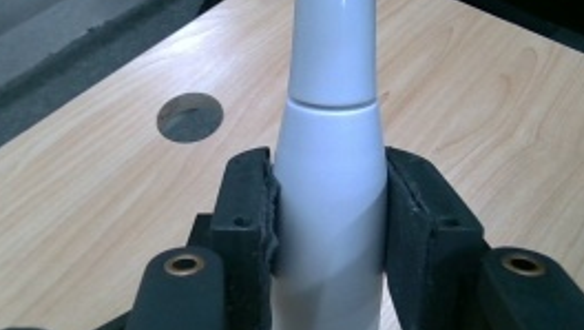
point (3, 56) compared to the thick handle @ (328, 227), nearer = The thick handle @ (328, 227)
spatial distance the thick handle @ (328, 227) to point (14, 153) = 0.319 meters
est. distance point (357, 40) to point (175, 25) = 1.370 meters
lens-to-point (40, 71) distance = 1.245 meters
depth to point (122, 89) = 0.372 meters
